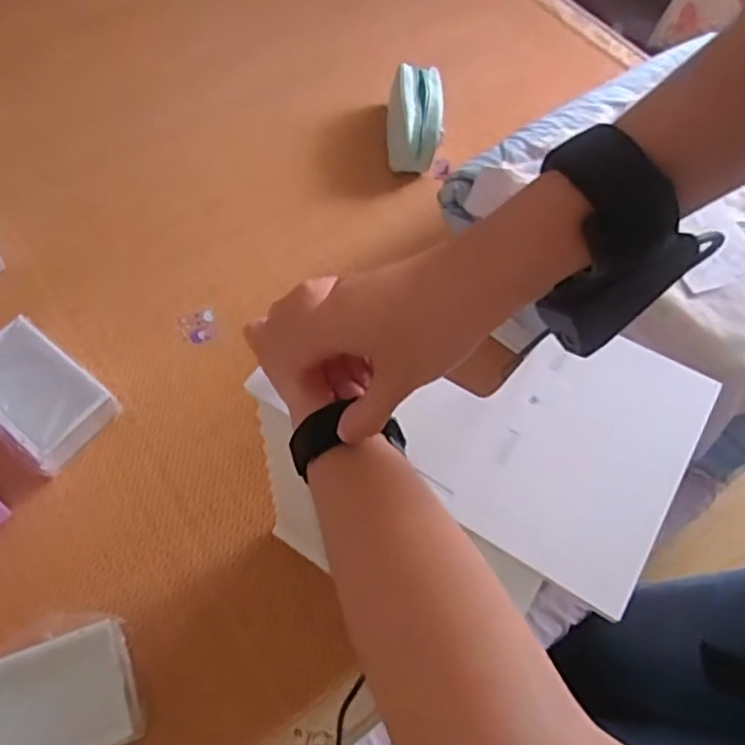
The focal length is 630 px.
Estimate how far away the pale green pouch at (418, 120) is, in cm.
106.0
